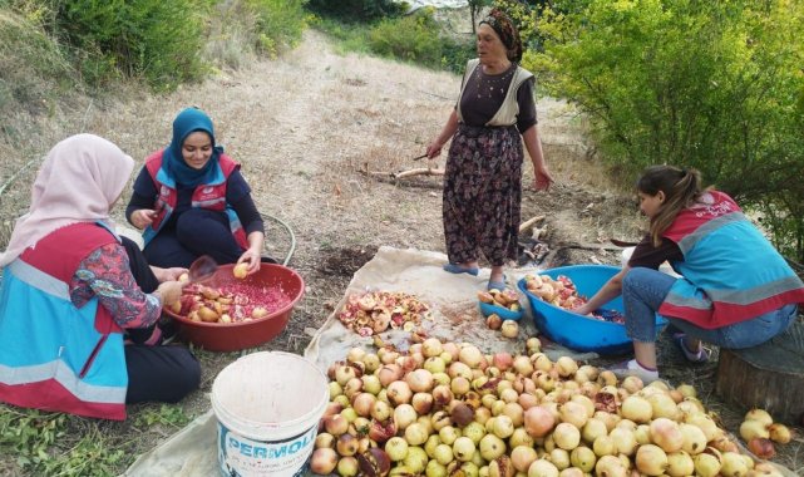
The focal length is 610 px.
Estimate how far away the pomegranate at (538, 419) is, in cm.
236.9
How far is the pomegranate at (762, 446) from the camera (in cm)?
257.8
